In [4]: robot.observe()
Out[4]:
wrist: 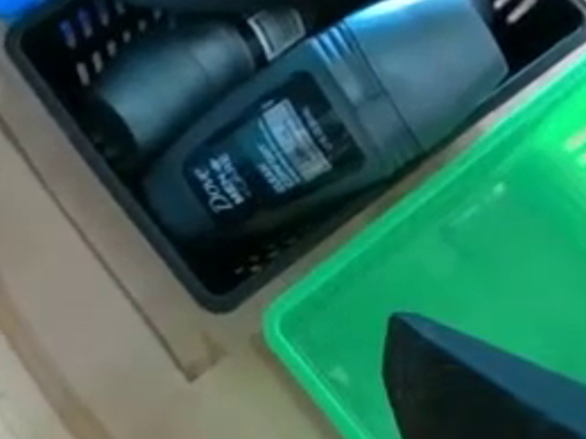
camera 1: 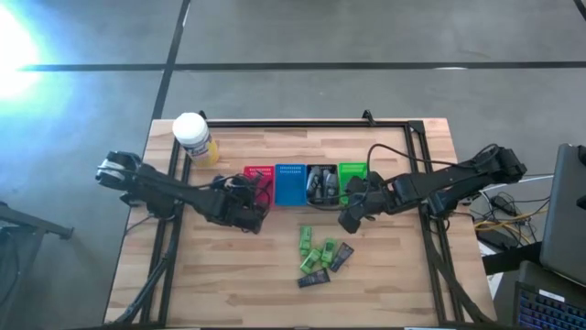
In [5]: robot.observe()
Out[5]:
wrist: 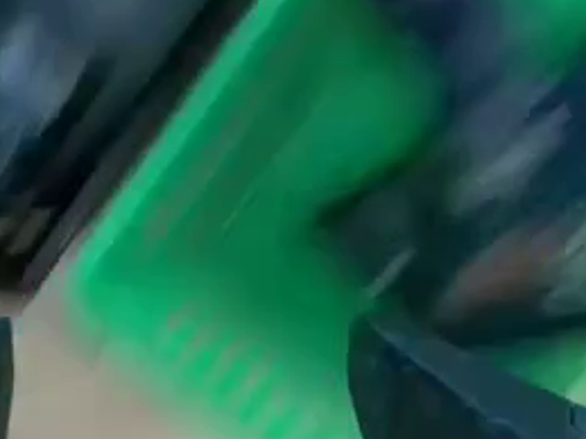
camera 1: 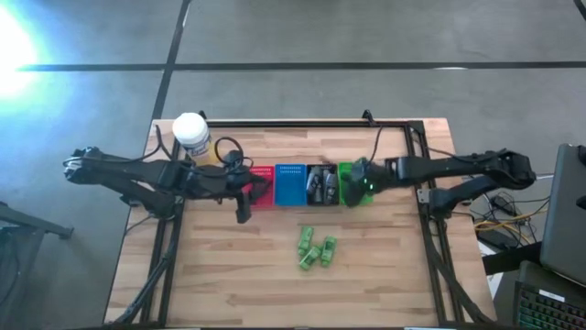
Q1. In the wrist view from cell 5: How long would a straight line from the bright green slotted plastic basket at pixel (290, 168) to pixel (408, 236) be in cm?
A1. 3.6

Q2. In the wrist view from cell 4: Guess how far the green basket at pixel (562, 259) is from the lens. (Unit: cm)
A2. 29.2

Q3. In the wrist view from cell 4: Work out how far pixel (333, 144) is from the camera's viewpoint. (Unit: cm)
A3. 21.3

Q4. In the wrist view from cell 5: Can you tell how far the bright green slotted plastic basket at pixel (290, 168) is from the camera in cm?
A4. 19.9

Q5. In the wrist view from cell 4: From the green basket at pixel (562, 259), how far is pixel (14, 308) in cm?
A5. 19.8

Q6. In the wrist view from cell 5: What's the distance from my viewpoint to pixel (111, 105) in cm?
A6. 14.3

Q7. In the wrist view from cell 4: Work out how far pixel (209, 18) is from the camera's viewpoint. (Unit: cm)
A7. 24.4

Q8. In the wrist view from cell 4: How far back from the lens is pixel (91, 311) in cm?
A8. 25.6

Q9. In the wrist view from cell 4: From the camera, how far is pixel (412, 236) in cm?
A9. 28.2

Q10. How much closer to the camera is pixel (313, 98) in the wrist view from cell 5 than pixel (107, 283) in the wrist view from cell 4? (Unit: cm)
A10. 6.4

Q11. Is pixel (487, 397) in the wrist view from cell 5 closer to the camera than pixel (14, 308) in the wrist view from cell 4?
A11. yes

